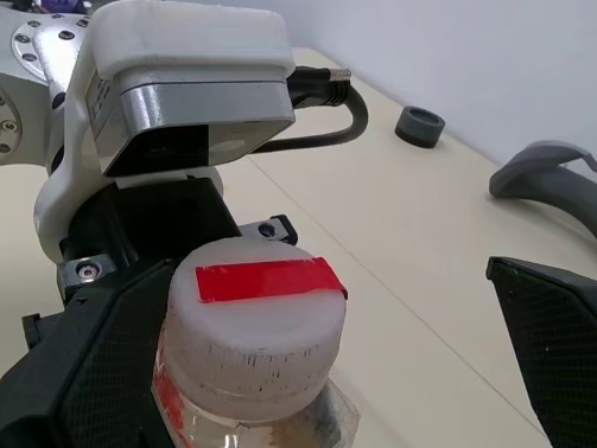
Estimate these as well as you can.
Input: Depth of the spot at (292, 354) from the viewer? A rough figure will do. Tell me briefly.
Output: 4 inches, roughly.
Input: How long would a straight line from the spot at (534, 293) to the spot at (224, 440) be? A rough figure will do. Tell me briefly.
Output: About 3 inches.
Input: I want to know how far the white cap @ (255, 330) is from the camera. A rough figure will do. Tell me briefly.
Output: I'd estimate 4 inches.
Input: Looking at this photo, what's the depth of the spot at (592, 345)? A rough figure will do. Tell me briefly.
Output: Roughly 3 inches.
